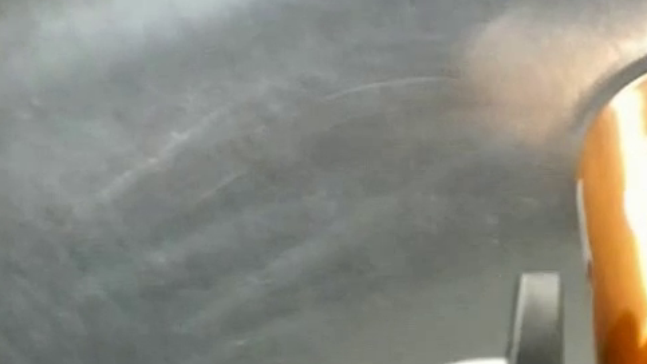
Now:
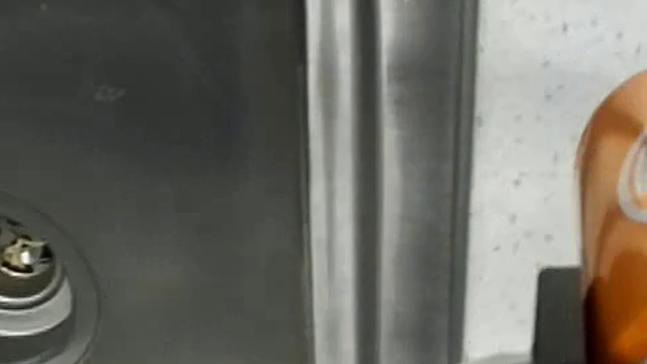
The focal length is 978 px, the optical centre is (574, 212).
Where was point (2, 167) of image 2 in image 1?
out of view
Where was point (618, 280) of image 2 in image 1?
moved
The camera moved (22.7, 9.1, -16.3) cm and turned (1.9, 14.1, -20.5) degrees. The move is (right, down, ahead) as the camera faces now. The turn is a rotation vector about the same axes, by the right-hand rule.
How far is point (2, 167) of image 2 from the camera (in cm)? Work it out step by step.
Same point in image 1: out of view, so can't triangulate
Estimated depth ≈ 43.4 cm
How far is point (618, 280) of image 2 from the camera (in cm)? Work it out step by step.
Same point in image 1: it moved, so can't triangulate
Estimated depth ≈ 15.2 cm
